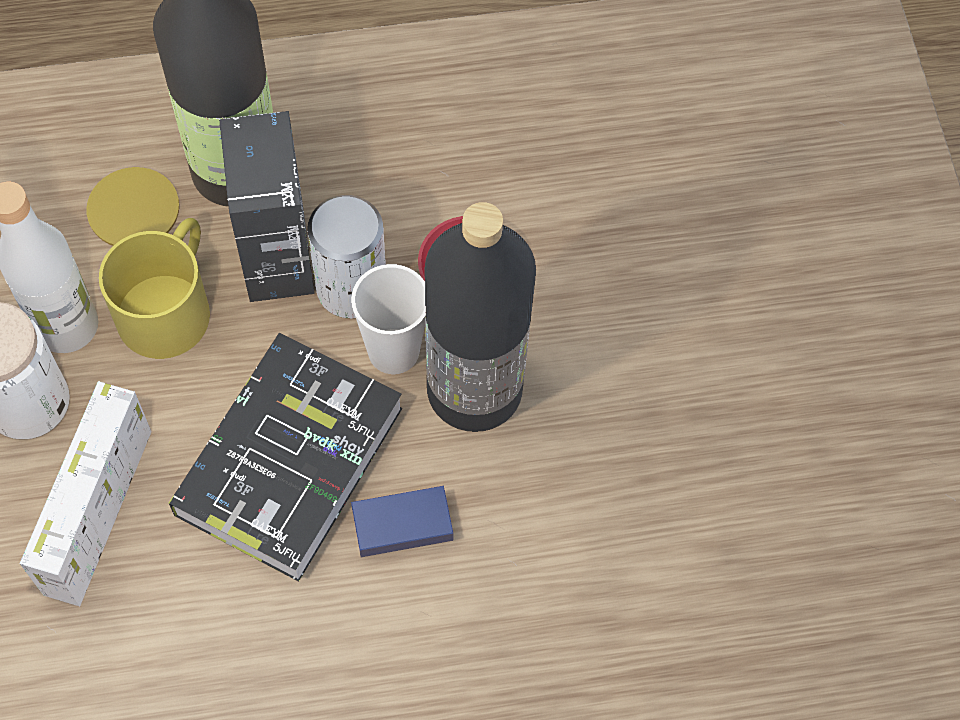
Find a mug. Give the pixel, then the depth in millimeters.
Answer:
(155, 288), 1546 millimeters

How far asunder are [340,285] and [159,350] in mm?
178

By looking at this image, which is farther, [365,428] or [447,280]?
[365,428]

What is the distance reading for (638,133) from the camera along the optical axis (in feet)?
5.359

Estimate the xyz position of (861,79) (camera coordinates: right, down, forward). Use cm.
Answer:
(38.4, -28.2, 166.6)

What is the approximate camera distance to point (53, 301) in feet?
4.694

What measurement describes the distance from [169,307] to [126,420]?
166 millimetres

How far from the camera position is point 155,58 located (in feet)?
5.439

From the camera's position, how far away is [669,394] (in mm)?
1517

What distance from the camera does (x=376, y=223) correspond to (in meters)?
1.445

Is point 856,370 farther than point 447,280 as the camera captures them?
Yes

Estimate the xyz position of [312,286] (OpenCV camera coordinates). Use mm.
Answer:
(-155, -68, 1537)

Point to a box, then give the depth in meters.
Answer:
[266, 205], 1.397 meters

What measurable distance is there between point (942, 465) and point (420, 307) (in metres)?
0.492

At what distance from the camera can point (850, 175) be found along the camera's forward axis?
161.9 cm

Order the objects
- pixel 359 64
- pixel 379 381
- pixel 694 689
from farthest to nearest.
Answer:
pixel 359 64 → pixel 379 381 → pixel 694 689

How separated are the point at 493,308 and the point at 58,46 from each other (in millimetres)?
1730

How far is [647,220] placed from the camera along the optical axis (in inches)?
62.71

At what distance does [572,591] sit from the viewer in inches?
56.59
